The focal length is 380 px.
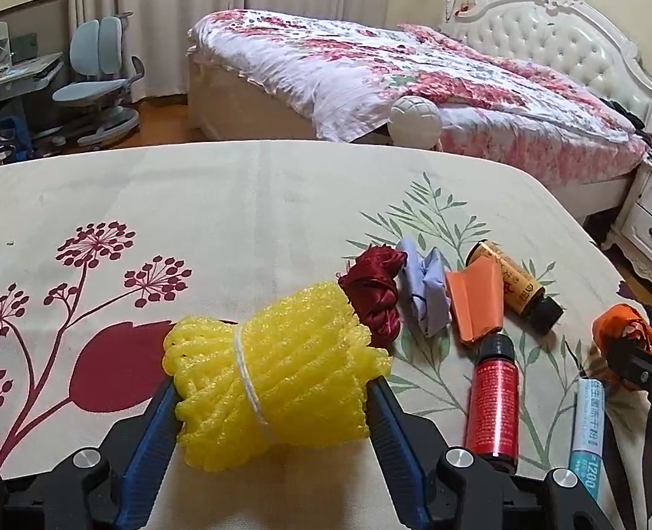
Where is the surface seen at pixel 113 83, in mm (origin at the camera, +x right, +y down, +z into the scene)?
(-1188, -1087, 1777)

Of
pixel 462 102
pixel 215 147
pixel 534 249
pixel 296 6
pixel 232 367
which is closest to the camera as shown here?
pixel 232 367

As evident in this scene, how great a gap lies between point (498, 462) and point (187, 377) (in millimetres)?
116

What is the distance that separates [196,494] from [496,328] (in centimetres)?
15.8

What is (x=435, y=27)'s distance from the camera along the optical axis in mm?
2653

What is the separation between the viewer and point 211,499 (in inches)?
4.52

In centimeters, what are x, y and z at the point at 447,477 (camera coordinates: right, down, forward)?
(2.8, 4.5, 7.0)

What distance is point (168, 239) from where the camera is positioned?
0.230 meters

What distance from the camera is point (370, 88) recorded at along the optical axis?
0.642 metres

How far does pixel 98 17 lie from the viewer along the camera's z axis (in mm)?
1801

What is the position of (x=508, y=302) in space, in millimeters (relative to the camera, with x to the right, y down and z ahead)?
(112, 21, 213)

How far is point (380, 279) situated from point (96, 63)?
246.3 cm

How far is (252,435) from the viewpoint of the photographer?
9.9 cm

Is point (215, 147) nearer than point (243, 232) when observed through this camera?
No

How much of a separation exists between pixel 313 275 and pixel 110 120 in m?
2.347

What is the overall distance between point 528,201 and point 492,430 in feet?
0.954

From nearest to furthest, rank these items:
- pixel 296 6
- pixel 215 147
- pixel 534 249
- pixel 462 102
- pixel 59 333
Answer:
pixel 59 333 → pixel 534 249 → pixel 215 147 → pixel 462 102 → pixel 296 6

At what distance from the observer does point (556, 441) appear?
14.8cm

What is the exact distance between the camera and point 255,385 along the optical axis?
99 mm

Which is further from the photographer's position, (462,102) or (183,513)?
(462,102)

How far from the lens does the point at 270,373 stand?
10.1 cm

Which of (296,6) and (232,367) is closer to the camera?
(232,367)

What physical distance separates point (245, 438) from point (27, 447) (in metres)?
0.107
